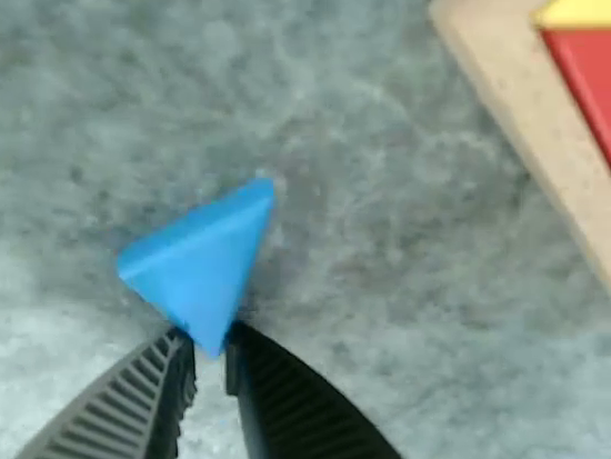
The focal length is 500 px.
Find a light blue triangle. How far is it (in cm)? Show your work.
Location: (199, 257)
Endpoints: (152, 232), (249, 271)
Apparent size = sqrt((249 - 152)**2 + (271 - 232)**2) = 105 px
Real size ~ 2.2 cm
Depth = focal length * real size / apparent size = 500 * 2.2 / 105 = 10.5 cm
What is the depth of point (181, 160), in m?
0.10
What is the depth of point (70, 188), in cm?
10.0
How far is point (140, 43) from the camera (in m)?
0.09
